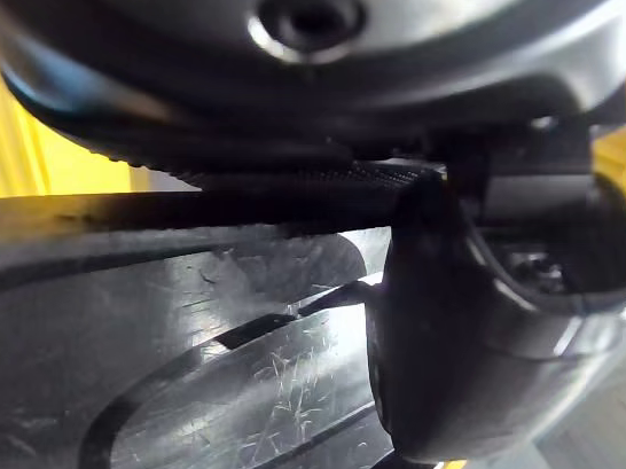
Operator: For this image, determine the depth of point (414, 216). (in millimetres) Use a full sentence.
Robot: Point (414, 216) appears at a camera distance of 68 mm.
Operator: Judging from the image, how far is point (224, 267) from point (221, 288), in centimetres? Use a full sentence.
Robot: A string stretched from point (224, 267) to point (221, 288) would measure 0.5 cm.
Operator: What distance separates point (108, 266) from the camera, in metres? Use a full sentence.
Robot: In camera coordinates, point (108, 266) has a depth of 0.058 m.
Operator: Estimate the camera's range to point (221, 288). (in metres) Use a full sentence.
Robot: In camera coordinates, point (221, 288) has a depth of 0.072 m.
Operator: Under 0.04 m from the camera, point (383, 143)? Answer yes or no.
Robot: No.
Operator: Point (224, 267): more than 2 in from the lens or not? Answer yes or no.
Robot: Yes.
